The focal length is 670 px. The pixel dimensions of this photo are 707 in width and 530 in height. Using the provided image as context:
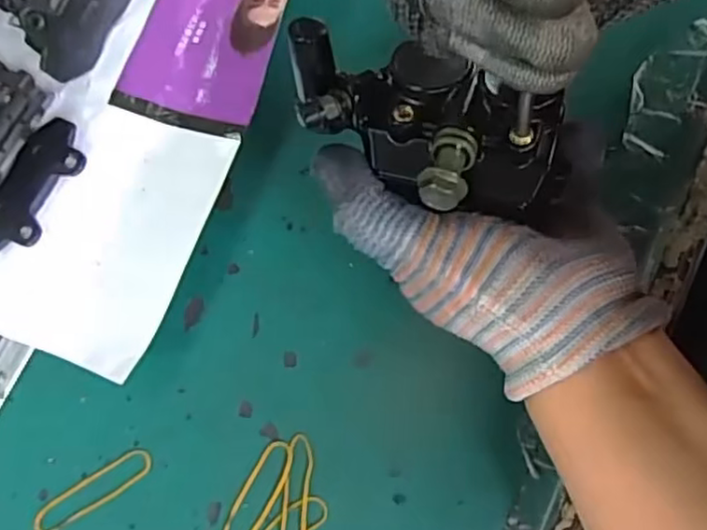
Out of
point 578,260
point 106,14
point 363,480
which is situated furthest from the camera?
point 106,14

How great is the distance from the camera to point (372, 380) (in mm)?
330

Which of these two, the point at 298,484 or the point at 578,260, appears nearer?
the point at 578,260

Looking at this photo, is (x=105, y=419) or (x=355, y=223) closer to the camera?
(x=355, y=223)

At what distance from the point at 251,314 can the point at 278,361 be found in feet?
0.090

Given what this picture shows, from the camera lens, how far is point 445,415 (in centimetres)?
32.3

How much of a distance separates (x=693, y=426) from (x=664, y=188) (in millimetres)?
154

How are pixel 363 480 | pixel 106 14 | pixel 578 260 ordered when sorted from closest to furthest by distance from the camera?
1. pixel 578 260
2. pixel 363 480
3. pixel 106 14

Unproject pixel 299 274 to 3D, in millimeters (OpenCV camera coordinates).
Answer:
(-27, 5, 343)

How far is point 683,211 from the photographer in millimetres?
329

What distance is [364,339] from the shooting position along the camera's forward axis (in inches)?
13.15

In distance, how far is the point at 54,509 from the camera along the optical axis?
327 mm

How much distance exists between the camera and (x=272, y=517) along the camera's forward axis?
0.317m

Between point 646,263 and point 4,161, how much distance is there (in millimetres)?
320

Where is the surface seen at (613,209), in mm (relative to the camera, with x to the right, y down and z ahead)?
(135, -29, 336)

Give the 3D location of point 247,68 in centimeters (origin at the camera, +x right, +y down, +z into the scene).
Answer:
(-5.2, -9.8, 34.5)

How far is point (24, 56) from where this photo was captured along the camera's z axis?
1.245ft

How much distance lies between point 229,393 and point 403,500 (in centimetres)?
9.9

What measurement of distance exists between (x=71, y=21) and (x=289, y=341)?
0.645 feet

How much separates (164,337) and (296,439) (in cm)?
8.3

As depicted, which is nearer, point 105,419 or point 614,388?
point 614,388

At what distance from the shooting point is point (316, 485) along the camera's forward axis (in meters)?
0.319

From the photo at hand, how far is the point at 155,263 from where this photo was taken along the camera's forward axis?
1.099 ft
